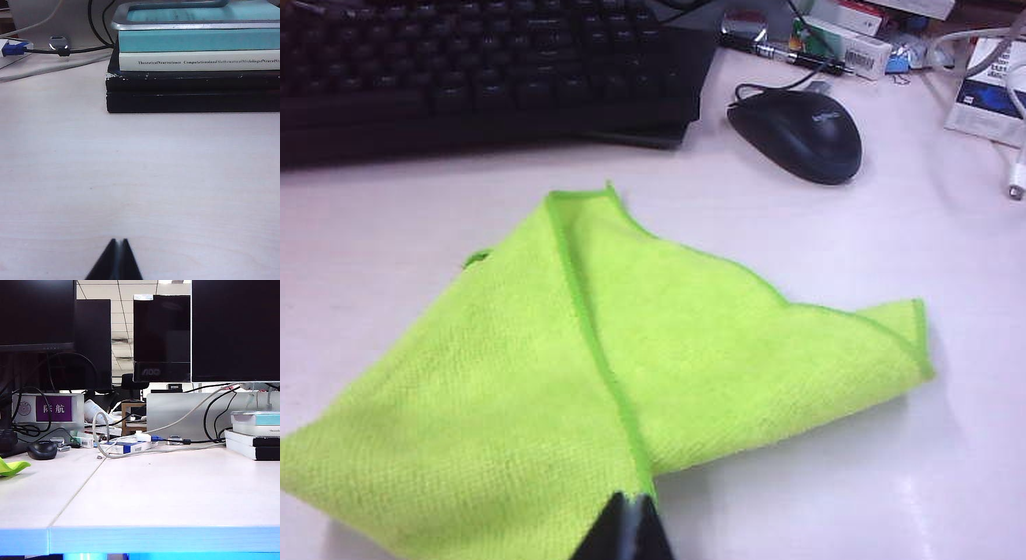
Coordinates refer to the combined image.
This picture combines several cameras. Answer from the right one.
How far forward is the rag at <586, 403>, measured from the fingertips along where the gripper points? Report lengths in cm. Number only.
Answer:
10.0
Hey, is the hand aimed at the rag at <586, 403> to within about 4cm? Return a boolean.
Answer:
False
